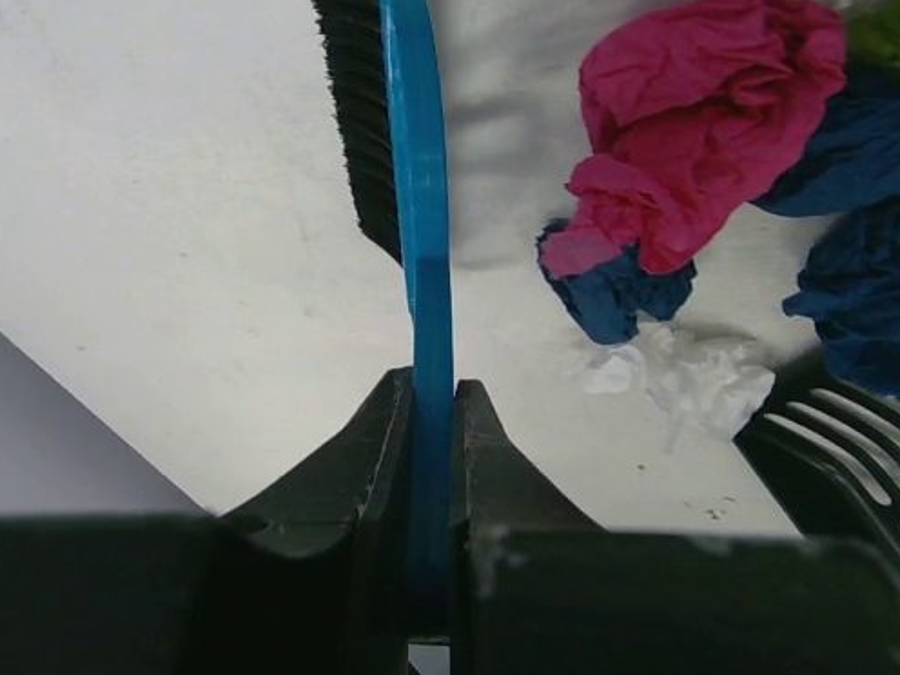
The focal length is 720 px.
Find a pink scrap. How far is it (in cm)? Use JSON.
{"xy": [703, 93], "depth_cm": 14.2}
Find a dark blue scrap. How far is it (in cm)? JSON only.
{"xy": [605, 296], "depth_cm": 20.2}
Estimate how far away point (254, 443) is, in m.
0.402
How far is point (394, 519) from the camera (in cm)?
7.8
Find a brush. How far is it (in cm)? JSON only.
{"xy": [363, 42], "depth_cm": 18.3}
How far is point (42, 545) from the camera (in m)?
0.035
